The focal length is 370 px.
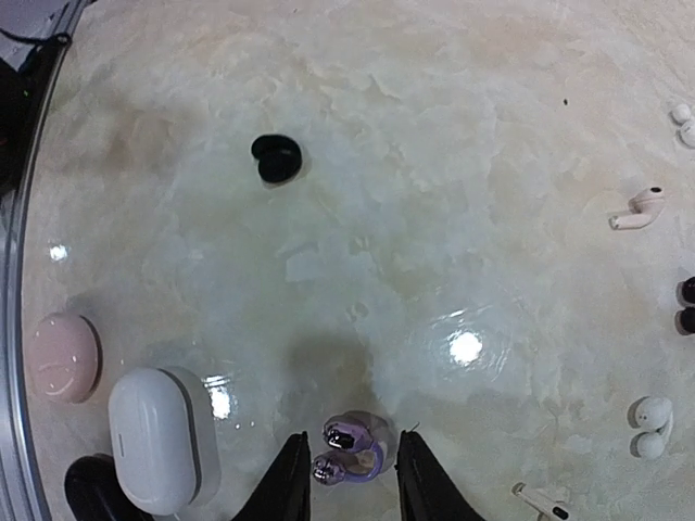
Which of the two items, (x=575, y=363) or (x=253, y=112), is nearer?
(x=575, y=363)

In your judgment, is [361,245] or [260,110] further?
[260,110]

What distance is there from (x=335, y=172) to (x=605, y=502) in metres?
0.198

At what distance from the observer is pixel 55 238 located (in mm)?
189

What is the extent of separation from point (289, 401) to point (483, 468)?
0.277 feet

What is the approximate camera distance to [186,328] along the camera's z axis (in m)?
0.159

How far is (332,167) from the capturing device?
6.74 inches

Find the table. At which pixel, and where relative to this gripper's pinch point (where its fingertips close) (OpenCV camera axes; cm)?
(434, 164), offset (3.8, -9.6, 7.1)

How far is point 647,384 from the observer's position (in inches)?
4.78

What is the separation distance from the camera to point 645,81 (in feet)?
0.532

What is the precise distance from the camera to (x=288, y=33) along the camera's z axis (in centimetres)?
20.6

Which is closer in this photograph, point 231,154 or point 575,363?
point 575,363

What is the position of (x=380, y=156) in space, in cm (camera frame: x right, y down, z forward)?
(1.5, -4.8, 16.9)

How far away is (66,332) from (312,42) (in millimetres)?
215

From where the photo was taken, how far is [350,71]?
7.41 inches

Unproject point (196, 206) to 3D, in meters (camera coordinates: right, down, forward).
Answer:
(-0.078, -0.027, 0.177)

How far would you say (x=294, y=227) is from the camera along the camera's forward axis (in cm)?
16.5

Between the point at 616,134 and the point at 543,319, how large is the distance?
11.3 cm
